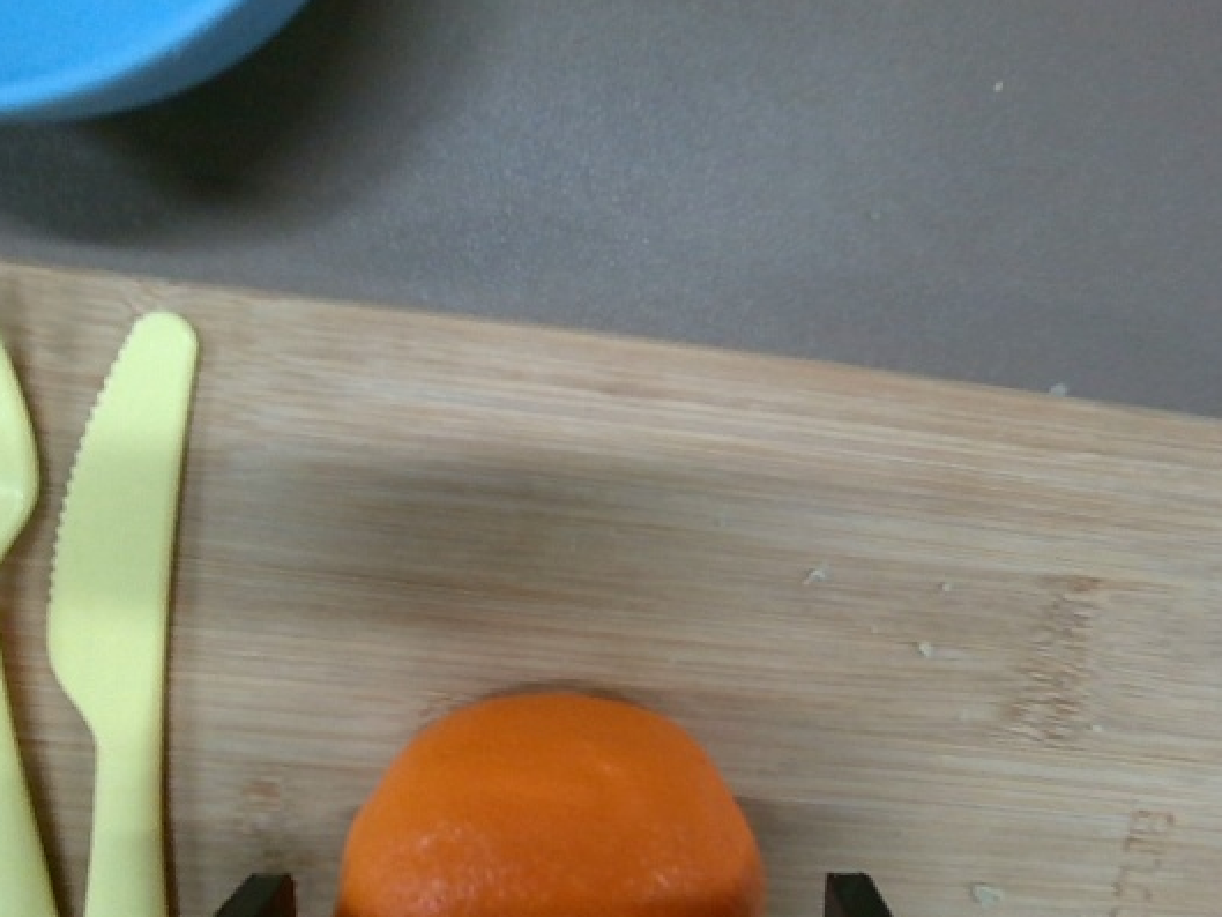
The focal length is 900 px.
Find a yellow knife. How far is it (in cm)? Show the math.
Pixel: (118, 659)
Endpoints: (47, 650), (167, 655)
Apparent span = sqrt((167 - 47)^2 + (655 - 650)^2) = 120 px
Physical span: about 2.2 cm
Distance from the camera = focal length * physical span / apparent span = 900 * 2.2 / 120 = 16.5 cm
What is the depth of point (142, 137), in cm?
16.5
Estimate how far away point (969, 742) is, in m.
0.19
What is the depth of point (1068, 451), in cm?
17.7
